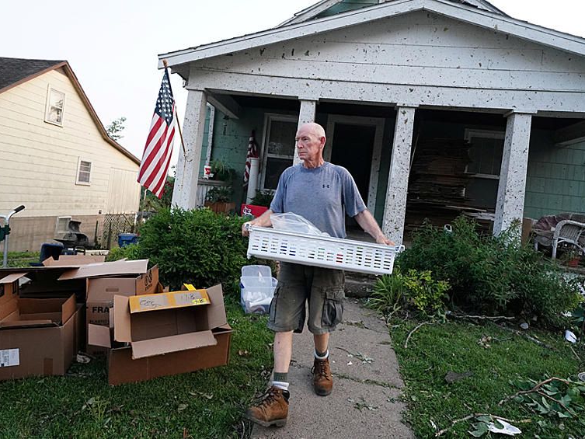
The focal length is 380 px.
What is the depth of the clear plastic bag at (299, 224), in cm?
240.4
